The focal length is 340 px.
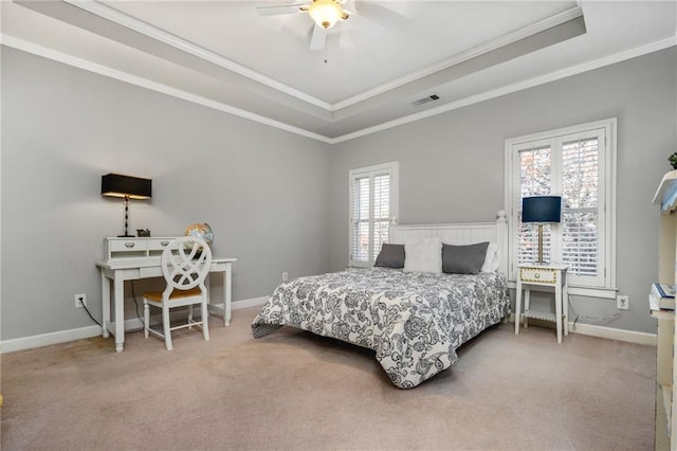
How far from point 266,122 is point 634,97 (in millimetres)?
4103

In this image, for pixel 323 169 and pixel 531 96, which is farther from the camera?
pixel 323 169

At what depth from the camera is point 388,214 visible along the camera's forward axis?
4949 millimetres

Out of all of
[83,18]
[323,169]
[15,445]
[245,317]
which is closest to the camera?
[15,445]

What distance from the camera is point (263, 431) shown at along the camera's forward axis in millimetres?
1693

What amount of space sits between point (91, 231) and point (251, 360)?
2081mm

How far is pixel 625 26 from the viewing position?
2680 mm

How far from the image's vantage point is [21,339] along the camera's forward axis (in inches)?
113

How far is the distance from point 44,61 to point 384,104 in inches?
136

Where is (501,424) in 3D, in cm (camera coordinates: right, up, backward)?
(85, -103, -175)

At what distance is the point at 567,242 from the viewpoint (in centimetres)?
335

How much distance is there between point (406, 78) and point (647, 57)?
217 centimetres

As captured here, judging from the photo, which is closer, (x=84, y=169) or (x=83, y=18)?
(x=83, y=18)

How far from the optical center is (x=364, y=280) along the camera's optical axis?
10.3 ft

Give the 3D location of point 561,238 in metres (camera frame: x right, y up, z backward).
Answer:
(2.24, -0.13, -3.38)

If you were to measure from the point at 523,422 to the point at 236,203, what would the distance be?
379 cm

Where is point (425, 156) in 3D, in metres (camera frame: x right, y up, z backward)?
(1.18, 0.93, -4.53)

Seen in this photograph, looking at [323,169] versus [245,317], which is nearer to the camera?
[245,317]

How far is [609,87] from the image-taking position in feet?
10.3

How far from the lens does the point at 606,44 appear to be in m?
2.93

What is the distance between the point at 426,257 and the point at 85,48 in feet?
12.7

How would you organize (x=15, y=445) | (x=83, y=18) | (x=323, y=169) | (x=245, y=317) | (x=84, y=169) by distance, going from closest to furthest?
(x=15, y=445)
(x=83, y=18)
(x=84, y=169)
(x=245, y=317)
(x=323, y=169)

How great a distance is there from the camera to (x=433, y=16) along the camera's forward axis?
2820 millimetres
